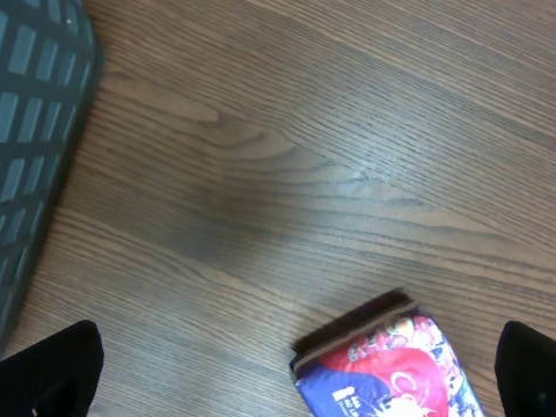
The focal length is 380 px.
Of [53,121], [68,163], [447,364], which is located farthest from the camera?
[68,163]

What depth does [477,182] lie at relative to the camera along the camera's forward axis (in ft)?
1.037

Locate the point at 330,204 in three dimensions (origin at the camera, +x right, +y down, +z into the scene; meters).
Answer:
(0.045, -0.003, 0.319)

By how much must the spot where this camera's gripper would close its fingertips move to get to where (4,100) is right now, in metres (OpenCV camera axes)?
(-0.136, -0.087, 0.092)

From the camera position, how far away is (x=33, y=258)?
1.009 feet

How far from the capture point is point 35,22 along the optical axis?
19.0 centimetres

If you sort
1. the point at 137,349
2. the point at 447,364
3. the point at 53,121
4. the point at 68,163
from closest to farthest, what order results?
1. the point at 53,121
2. the point at 447,364
3. the point at 68,163
4. the point at 137,349

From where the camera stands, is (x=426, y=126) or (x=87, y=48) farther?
(x=426, y=126)

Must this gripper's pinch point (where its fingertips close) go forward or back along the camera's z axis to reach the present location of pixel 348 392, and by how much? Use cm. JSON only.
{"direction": "forward", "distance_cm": 18.8}

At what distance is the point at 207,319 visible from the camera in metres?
0.334

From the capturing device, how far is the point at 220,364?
0.341 m

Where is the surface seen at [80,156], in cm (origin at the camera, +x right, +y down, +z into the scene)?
(-16.2, -4.2, 31.4)

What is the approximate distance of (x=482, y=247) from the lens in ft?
1.063

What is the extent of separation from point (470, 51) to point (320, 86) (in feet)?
0.417

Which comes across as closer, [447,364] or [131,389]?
[447,364]

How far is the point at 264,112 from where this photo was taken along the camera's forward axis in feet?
1.013

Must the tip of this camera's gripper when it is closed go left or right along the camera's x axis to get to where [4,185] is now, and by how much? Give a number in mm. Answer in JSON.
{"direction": "left", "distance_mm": 156}

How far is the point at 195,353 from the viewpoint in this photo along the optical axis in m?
0.339

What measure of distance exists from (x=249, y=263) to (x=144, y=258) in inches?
3.56

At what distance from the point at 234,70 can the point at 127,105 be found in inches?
3.59

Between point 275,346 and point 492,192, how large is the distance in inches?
9.24

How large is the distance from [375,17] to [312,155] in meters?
0.121

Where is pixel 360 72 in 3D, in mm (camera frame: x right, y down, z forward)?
(68, -111, 304)

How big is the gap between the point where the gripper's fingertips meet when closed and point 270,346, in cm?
26.0

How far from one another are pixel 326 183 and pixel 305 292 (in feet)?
0.319

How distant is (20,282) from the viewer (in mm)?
301

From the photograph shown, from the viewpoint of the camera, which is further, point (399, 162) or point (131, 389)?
point (131, 389)
